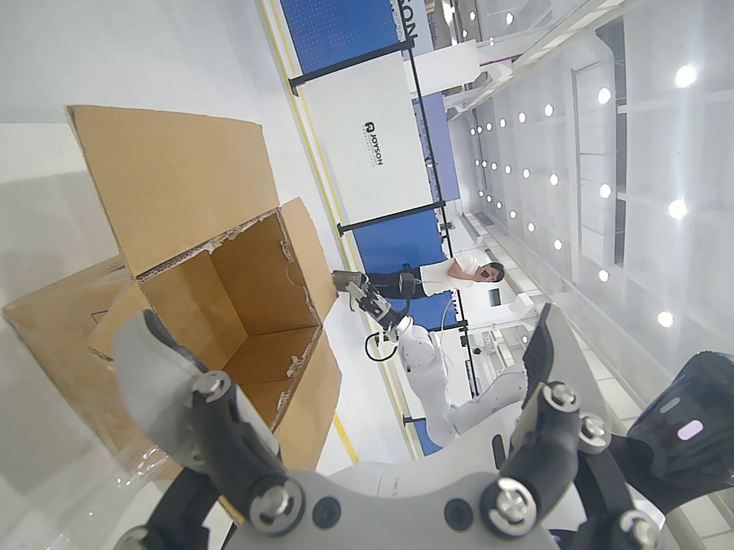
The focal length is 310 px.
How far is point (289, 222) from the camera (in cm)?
51.4
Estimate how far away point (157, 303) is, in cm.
40.6
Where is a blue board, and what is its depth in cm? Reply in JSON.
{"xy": [334, 7], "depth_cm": 240.2}
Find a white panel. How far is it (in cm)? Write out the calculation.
Position in the image: (382, 148)
Opposite edges: (322, 155), (416, 126)
Apparent size = sqrt((416 - 322)^2 + (155 - 126)^2) = 98 px
Real size: about 92.4 cm
Depth = focal length * real size / apparent size = 310 * 92.4 / 98 = 292.3 cm
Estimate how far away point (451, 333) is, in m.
3.829
